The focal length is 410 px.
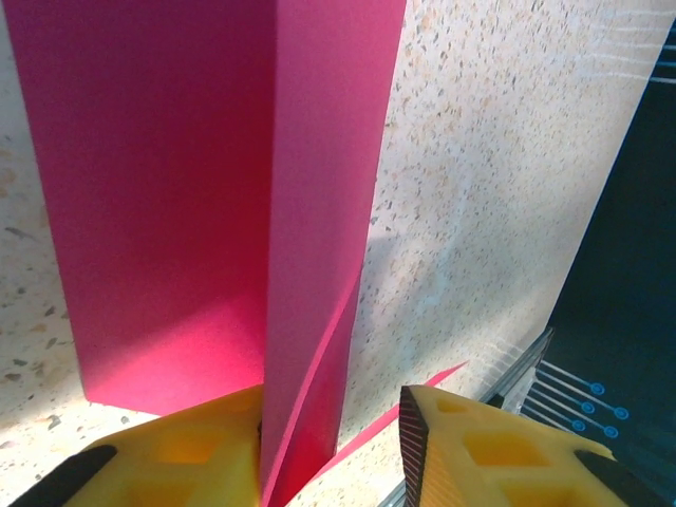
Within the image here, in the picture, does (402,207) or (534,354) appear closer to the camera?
(402,207)

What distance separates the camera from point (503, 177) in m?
0.24

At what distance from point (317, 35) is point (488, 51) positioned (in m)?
0.11

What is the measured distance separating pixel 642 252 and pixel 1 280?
0.68m

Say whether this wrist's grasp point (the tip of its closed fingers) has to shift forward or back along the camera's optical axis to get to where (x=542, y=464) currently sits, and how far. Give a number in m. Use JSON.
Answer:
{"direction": "back", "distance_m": 0.035}

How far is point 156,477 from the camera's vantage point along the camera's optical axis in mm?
57

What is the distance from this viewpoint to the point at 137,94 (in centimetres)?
7.1

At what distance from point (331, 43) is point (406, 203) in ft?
0.26

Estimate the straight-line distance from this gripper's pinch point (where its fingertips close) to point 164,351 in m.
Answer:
0.04

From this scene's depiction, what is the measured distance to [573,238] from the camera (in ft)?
1.59

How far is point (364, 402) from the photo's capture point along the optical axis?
8.26 inches

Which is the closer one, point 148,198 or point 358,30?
point 148,198

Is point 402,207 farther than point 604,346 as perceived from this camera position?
No

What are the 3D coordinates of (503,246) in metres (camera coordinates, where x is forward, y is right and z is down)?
(0.285, 0.115, -0.004)

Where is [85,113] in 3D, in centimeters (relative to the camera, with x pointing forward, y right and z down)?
(6.9, -4.3, -2.4)

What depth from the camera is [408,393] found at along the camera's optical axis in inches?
3.27

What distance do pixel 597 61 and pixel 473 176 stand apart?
0.578 feet

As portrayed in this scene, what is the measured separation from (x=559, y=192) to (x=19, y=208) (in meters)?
0.37

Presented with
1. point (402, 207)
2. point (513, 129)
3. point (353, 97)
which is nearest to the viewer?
point (353, 97)

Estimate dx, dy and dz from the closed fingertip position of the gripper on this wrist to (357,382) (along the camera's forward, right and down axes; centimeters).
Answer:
(10.1, 0.8, 2.7)

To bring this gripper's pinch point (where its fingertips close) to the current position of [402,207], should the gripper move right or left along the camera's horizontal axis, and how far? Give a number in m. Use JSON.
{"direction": "right", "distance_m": 0.025}

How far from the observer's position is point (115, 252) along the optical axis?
82 millimetres

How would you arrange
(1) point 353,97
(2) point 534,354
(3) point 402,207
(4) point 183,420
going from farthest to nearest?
(2) point 534,354 > (3) point 402,207 > (1) point 353,97 > (4) point 183,420

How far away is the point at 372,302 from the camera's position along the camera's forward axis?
0.18m

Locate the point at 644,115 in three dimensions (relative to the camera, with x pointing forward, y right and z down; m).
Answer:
(0.532, 0.402, -0.180)

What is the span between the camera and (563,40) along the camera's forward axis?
0.23 metres

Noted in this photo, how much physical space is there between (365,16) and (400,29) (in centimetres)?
2.2
